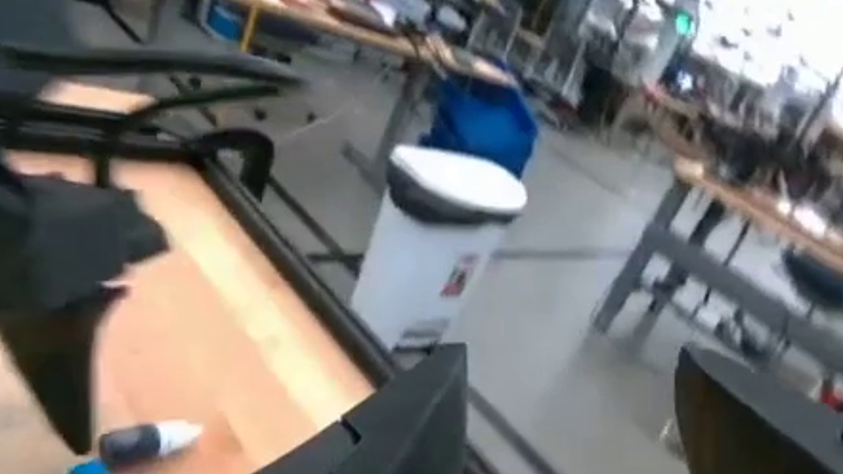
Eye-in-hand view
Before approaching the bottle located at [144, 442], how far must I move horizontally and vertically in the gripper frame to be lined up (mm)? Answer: Left by 203 millimeters, then down by 146 millimeters
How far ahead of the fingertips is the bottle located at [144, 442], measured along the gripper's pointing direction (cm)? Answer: 17.1 centimeters
